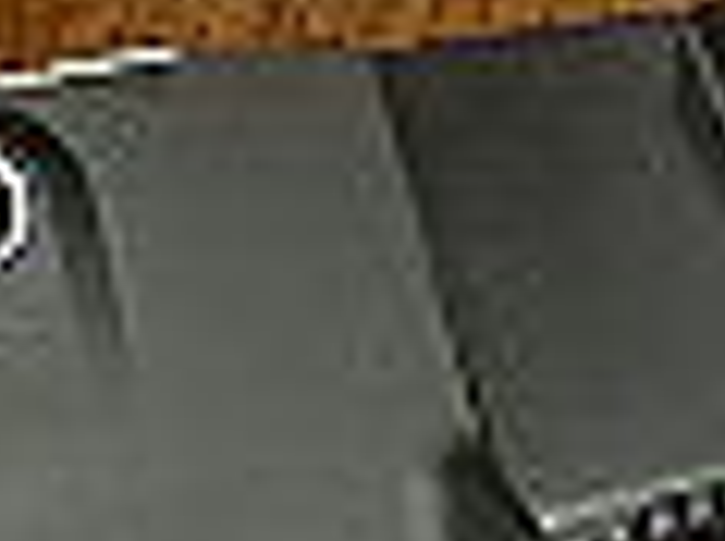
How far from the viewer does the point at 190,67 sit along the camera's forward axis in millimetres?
473

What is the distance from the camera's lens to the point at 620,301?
0.489m

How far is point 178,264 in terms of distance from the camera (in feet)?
1.462

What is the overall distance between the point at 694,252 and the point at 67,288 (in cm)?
27.2

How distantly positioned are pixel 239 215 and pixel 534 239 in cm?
13.3

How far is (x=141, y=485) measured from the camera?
16.35 inches

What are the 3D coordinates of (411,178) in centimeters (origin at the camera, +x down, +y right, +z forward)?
(-4.1, 2.3, 50.5)

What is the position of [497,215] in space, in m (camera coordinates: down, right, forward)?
(-0.025, 0.062, 0.502)

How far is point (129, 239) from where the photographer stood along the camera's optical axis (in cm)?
44.7

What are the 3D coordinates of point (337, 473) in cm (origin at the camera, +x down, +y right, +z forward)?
(7.7, -0.9, 42.0)

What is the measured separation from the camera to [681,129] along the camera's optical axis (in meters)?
0.533

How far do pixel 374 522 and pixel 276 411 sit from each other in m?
0.057

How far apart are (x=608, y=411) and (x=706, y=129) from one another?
0.527ft

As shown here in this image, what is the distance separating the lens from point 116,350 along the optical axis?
1.416ft

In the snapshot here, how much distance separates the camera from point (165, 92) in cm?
46.9

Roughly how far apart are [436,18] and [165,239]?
0.409 m

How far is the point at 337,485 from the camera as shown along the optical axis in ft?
1.372

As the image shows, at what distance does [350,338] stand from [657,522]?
147 mm
